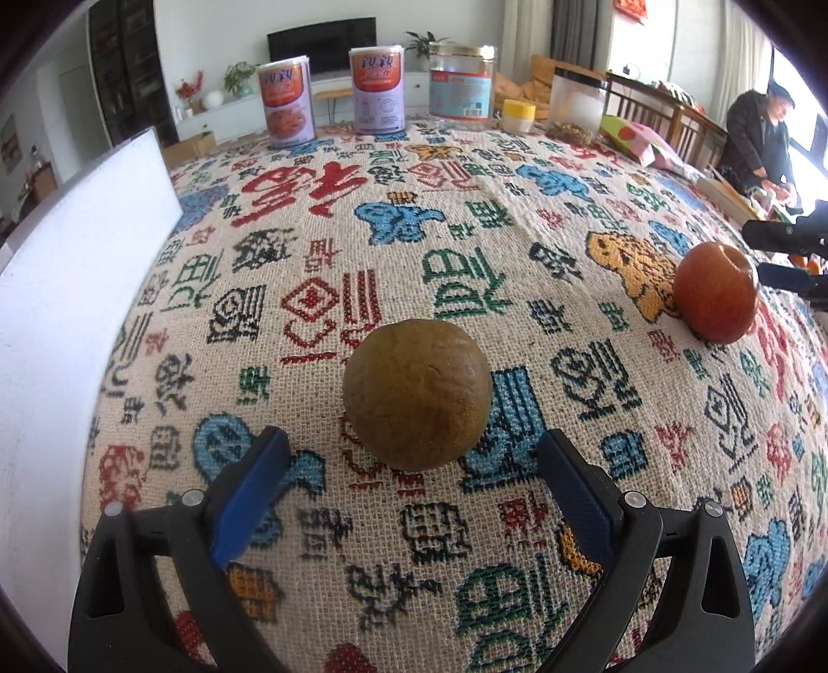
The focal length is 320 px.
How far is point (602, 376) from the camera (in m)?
0.128
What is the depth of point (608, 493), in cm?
6.8
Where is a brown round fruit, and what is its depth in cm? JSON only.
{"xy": [418, 379], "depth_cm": 8.3}
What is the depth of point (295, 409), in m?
0.122
